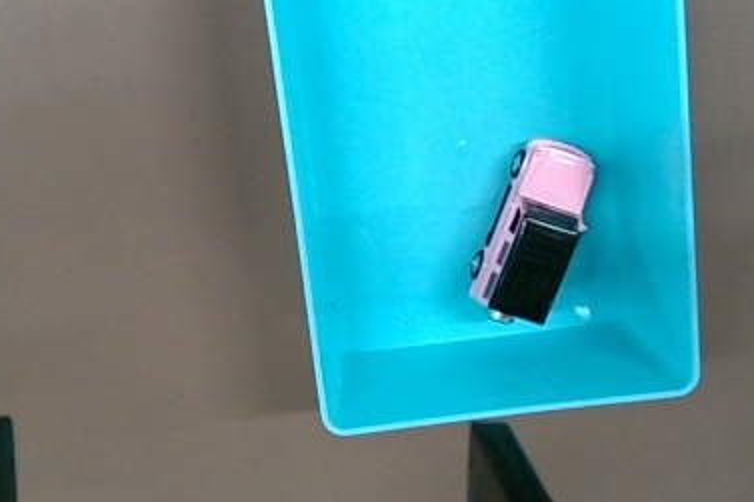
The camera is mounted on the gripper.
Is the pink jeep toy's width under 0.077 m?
Yes
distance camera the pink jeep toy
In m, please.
0.508 m
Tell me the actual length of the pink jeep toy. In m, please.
0.124 m
